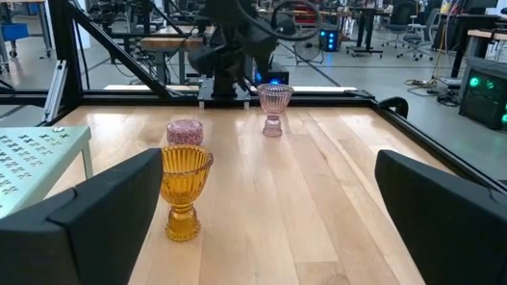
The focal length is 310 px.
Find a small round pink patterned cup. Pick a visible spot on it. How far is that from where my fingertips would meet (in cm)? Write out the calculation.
Where the fingertips would meet: at (274, 163), depth: about 10.9 cm
Small round pink patterned cup: at (184, 130), depth: about 52.3 cm
Forward = object depth - fingertip depth = 52.3 - 10.9 = 41.4 cm
Right of the fingertips: about -11.0 cm
Down from the fingertips: about 1.5 cm
Total distance = sqrt(forward^2 + right^2 + down^2) = sqrt(41.4^2 + (-11.0)^2 + 1.5^2) = 42.9 cm
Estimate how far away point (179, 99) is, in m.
0.757
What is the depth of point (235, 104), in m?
0.758
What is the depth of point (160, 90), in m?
0.755
